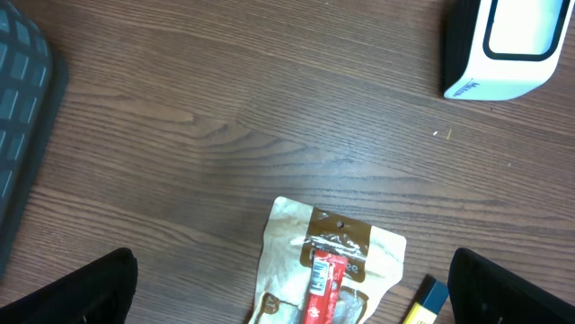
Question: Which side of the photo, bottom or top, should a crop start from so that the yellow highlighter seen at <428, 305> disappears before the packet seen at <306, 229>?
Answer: Bottom.

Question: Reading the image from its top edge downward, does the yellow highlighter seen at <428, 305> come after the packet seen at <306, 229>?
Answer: Yes.

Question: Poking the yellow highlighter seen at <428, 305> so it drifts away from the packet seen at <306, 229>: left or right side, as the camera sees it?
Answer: Left.

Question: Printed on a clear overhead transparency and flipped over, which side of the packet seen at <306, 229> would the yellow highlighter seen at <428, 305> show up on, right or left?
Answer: Left.

